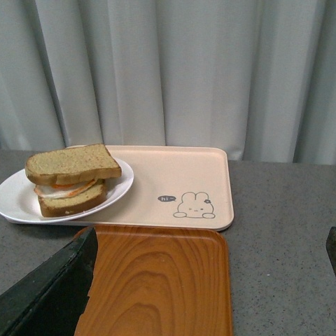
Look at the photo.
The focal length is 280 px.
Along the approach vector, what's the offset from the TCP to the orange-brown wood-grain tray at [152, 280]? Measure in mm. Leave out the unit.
159

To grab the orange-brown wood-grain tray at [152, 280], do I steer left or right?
left

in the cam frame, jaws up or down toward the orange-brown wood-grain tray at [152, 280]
down

